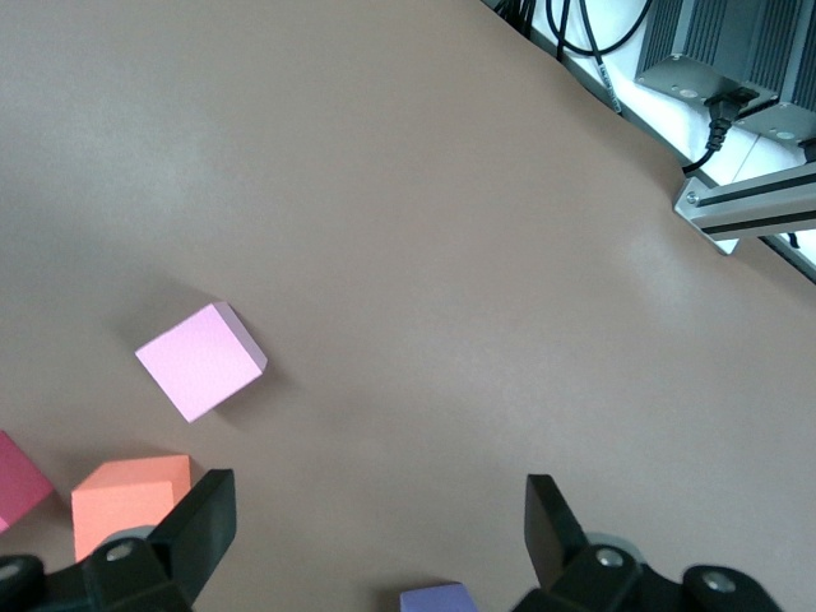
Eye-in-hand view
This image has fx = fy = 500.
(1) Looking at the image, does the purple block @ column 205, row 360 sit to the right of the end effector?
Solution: No.
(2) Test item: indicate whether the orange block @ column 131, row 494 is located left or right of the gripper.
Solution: The orange block @ column 131, row 494? left.
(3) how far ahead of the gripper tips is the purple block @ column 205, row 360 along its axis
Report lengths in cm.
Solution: 17.6 cm from the fingertips.
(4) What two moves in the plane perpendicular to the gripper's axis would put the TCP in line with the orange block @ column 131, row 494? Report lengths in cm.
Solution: Move the gripper 18.1 cm to the left and 7.7 cm down.
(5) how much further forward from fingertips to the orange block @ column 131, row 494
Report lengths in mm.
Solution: Approx. 163 mm.
